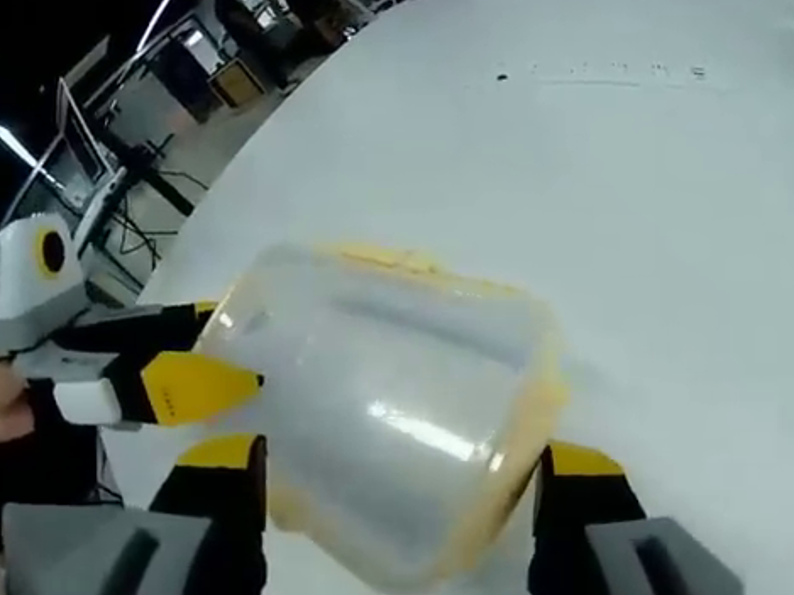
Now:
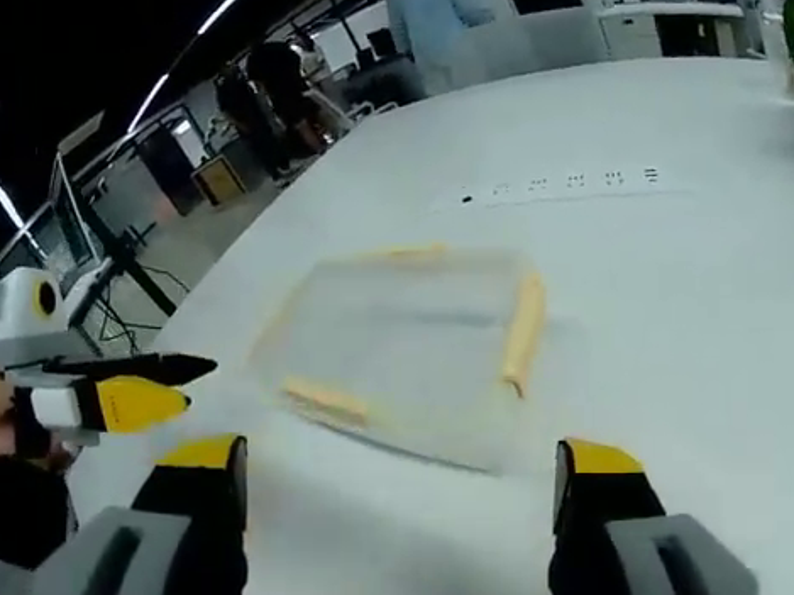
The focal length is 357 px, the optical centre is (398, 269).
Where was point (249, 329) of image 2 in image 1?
[269, 217]
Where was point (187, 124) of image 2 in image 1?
[198, 34]
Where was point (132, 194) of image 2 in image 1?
[147, 110]
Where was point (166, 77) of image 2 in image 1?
out of view
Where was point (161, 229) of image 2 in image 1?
[179, 139]
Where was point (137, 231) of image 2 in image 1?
[155, 144]
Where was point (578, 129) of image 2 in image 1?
[617, 23]
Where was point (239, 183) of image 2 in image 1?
[257, 85]
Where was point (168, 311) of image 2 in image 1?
[186, 212]
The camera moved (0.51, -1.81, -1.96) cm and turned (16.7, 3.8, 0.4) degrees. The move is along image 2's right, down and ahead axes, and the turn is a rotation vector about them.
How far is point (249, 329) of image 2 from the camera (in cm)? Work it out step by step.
In image 1: (269, 217)
Lens distortion: too large to triangulate
Depth by eye ≈ 38.9 cm
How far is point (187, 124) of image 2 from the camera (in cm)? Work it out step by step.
In image 1: (198, 34)
Lens distortion: too large to triangulate
Depth by eye ≈ 458.1 cm
